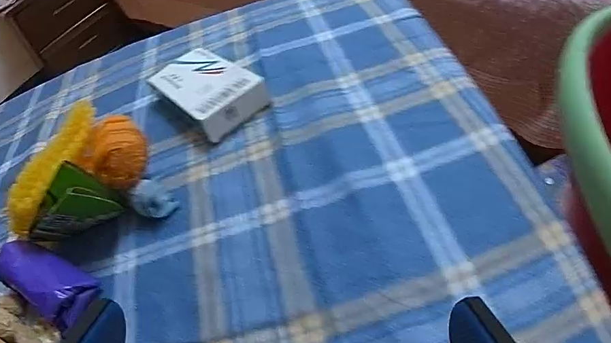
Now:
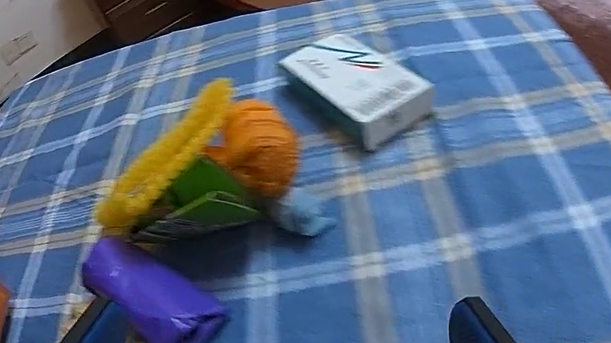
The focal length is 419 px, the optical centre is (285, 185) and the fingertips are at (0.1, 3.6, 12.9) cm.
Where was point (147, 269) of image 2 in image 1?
[40, 258]
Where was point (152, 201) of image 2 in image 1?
[37, 203]
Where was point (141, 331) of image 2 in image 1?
[34, 304]
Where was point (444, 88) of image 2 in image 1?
[284, 80]
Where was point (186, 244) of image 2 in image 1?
[73, 238]
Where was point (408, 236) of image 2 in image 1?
[238, 207]
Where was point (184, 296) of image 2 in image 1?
[67, 275]
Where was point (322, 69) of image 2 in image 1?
[177, 81]
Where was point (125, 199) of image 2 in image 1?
[15, 202]
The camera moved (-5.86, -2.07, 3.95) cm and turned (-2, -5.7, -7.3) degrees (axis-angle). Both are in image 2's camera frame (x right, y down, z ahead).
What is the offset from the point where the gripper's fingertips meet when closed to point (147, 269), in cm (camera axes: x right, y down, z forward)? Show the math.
Same point in image 1: (40, 258)
Lens distortion: too large to triangulate
Estimated depth ~ 17.7 cm
Right of the camera ~ -6.2 cm
Down from the camera ~ 3.7 cm
Offset = (right, down, depth) - fingertips = (-6.2, 3.7, 17.7) - (0.1, 3.6, 12.9) = (-6.3, 0.1, 4.8) cm
Between the fingers? no
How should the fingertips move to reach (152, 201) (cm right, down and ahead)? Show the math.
Same point in image 1: (37, 203)
Lens distortion: too large to triangulate
Estimated depth ~ 17.3 cm
Right of the camera ~ -5.7 cm
Down from the camera ~ 0.7 cm
Offset = (right, down, depth) - fingertips = (-5.7, 0.7, 17.3) - (0.1, 3.6, 12.9) = (-5.8, -2.9, 4.4) cm
Between the fingers? no
